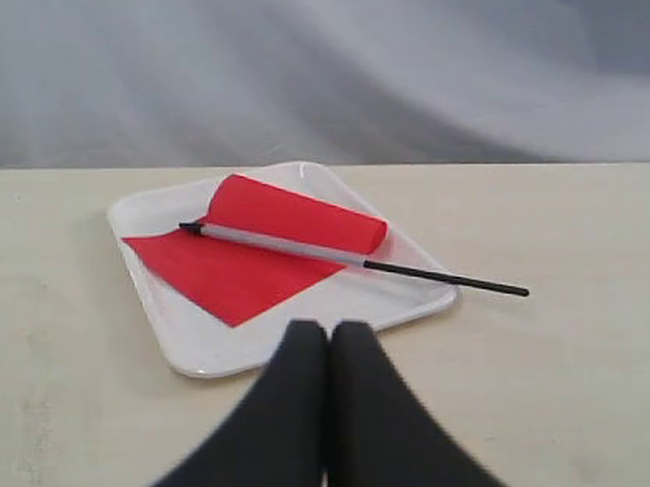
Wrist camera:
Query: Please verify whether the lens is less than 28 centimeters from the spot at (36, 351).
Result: No.
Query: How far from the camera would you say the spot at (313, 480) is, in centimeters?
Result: 7.7 centimeters.
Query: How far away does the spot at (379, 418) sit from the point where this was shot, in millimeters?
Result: 88 millimeters.
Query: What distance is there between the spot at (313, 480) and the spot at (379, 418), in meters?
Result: 0.014 meters.
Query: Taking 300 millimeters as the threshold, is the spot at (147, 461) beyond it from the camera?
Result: Yes.
